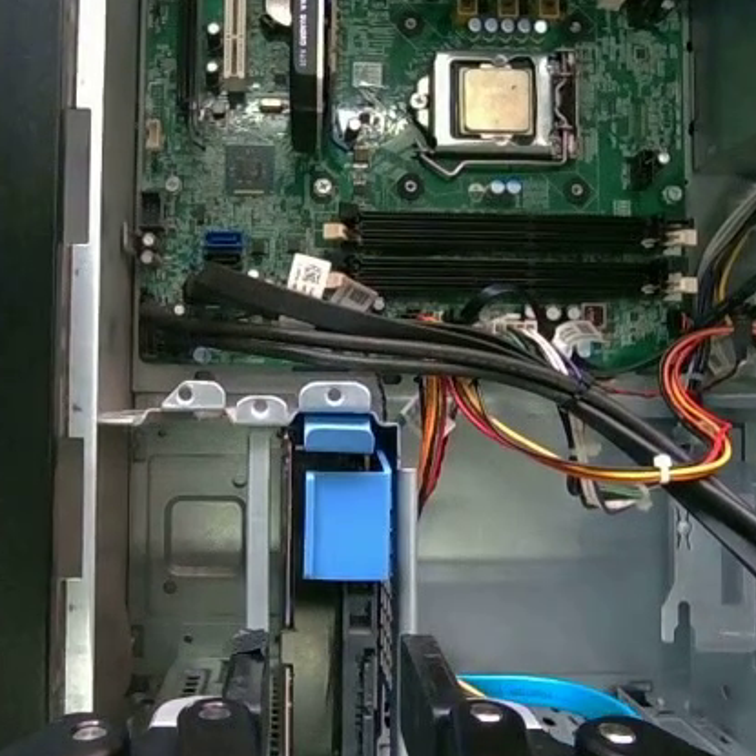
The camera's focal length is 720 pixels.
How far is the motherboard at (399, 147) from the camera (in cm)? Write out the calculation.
Physical size ≈ 24.5 cm
Edge pixels: (141, 147), (685, 147)
Apparent size = 685 - 141 = 544 px
Distance from the camera = focal length · physical size / apparent size = 720 · 24.5 / 544 = 32.4 cm
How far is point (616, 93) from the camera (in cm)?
32.4
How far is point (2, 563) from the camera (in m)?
0.155
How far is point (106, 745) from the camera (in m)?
0.098
